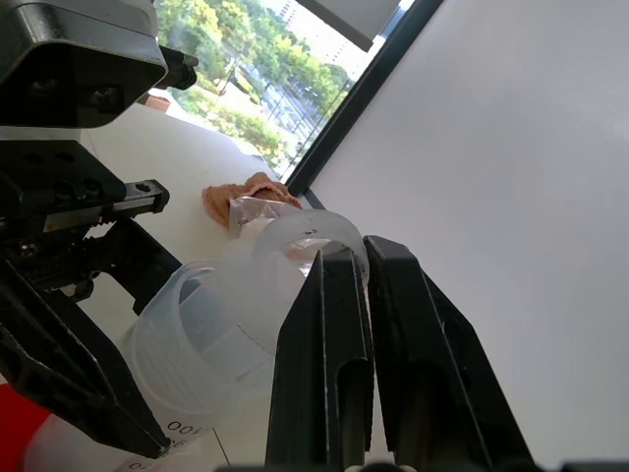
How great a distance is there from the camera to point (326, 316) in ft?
0.212

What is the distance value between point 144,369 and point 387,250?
0.339 ft

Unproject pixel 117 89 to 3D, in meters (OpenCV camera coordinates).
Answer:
(-0.055, -0.042, 0.111)

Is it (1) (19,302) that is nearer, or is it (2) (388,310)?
(2) (388,310)

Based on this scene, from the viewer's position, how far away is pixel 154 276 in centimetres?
16.2

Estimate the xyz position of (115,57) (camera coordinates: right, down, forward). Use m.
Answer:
(-0.049, -0.045, 0.097)

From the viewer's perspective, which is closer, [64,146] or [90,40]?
[90,40]

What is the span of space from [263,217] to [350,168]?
0.444 metres

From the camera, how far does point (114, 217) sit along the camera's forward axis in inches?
5.87

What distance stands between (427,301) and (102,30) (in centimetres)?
9.8

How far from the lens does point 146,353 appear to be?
138 mm

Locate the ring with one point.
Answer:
[305,236]

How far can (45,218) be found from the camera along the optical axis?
0.117 meters

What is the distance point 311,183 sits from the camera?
93.0 centimetres

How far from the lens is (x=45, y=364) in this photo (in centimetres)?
9.3

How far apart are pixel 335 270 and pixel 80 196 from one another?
9.4cm

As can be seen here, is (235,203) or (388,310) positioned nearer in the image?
(388,310)

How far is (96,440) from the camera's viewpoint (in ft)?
0.327
